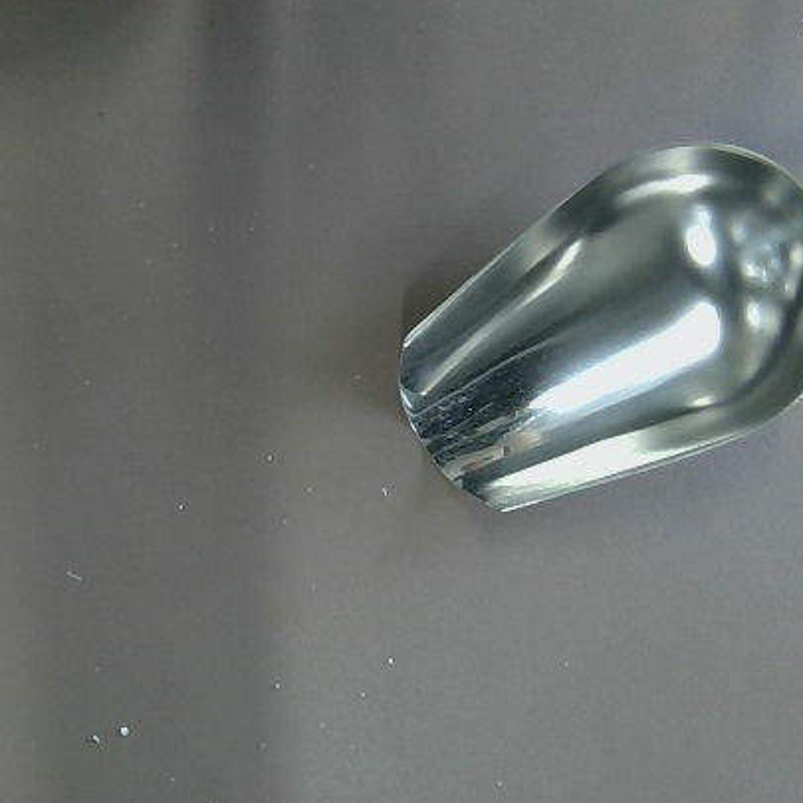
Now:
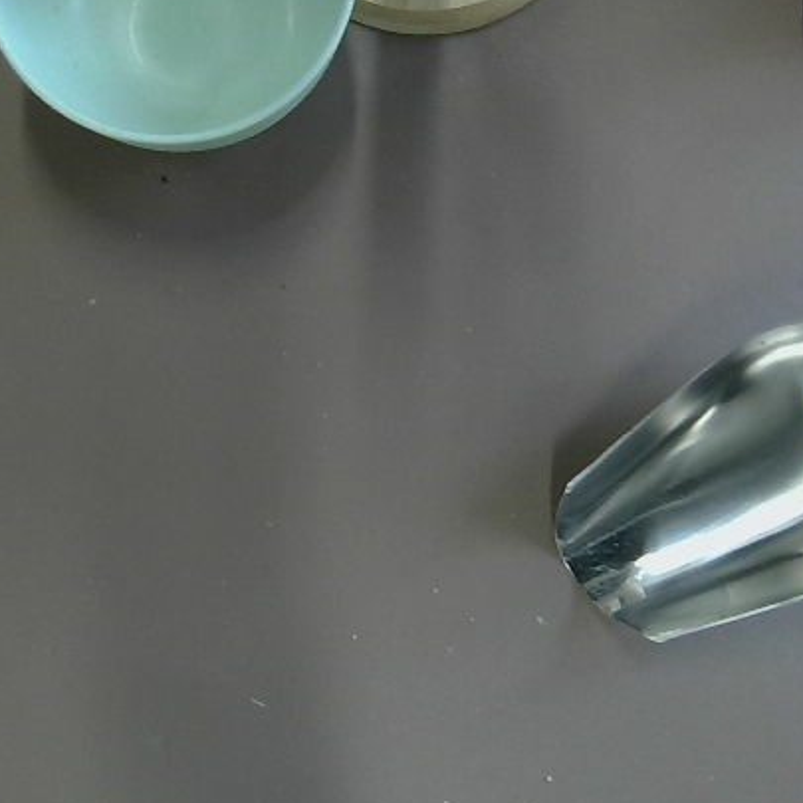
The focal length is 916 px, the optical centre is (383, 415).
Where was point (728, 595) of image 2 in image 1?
[587, 459]
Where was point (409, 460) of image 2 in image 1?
[242, 312]
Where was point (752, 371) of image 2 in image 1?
[622, 202]
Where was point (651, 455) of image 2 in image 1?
[507, 296]
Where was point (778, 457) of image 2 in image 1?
[648, 303]
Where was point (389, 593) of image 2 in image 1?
[219, 459]
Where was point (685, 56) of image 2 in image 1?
out of view
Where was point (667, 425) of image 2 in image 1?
[526, 261]
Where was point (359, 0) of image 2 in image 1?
out of view
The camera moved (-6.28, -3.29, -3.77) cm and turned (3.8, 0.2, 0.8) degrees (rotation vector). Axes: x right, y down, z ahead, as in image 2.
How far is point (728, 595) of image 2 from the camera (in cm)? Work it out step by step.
Same point in image 1: (587, 459)
Lens distortion: small
Without the rotation = (587, 459) rotated by (-3.8, -0.2, -0.8) degrees = (586, 517)
Shift in x = 586 - 728 = -142 px
Pixels from centre = 586 - 383 = 203 px
Depth = (focal length * move right - pixels from centre * move ahead) / shift = (916 * (-6.28) - 203 * (-3.77)) / (-142) = (-5752.48 - (-765.31)) / (-142) = -4987.17 / (-142) = 35.1 cm
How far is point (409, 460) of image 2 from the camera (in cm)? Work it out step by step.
Same point in image 1: (242, 312)
Lens distortion: small
Without the rotation = (242, 312) rotated by (-3.8, -0.2, -0.8) degrees = (238, 375)
Shift in x = 238 - 409 = -171 px
Pixels from centre = 238 - 383 = -145 px
Depth = (focal length * move right - pixels from centre * move ahead) / shift = (916 * (-6.28) - (-145) * (-3.77)) / (-171) = (-5752.48 - 546.65) / (-171) = -6299.13 / (-171) = 36.8 cm
